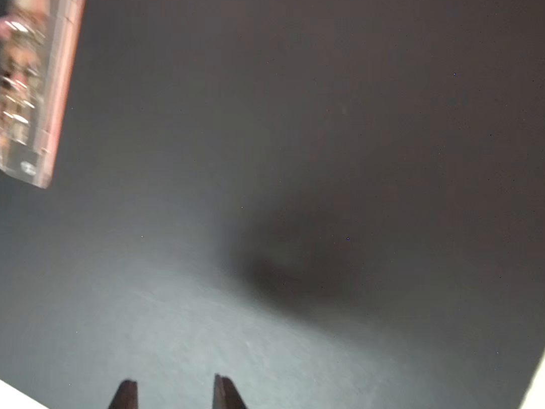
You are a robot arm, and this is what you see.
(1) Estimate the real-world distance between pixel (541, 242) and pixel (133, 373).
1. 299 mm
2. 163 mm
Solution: 2
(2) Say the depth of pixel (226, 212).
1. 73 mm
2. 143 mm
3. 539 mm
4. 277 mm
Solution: 2
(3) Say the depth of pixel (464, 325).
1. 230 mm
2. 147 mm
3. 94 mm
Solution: 2
